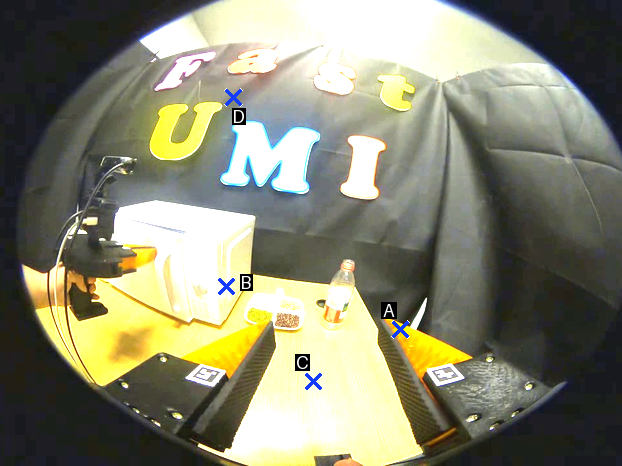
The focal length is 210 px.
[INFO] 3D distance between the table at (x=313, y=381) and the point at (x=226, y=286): 30.5 cm
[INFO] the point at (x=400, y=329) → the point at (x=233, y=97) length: 101.5 cm
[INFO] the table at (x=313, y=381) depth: 30.0 cm
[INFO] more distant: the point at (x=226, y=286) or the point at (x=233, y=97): the point at (x=233, y=97)
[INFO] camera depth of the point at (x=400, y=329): 11.7 cm
